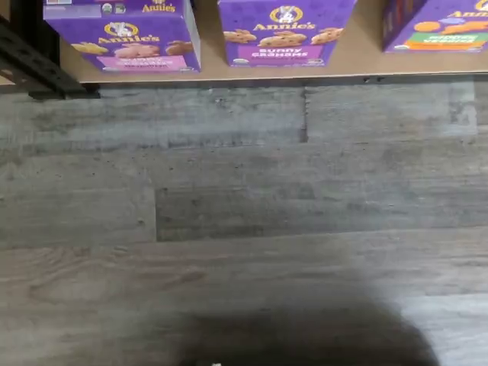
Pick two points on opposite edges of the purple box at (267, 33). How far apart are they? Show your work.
Physical size ≈ 13.5 cm
Opposite edges: (224, 33), (341, 33)
Size in pixels = 341 - 224 = 117 px
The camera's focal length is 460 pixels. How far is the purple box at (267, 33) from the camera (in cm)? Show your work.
Distance = focal length · physical size / size in pixels = 460 · 13.5 / 117 = 53.1 cm
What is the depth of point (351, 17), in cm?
65.7
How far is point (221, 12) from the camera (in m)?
0.475
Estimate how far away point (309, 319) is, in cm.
69.7
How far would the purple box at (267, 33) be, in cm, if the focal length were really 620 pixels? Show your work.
Distance = focal length · physical size / size in pixels = 620 · 13.5 / 117 = 71.5 cm
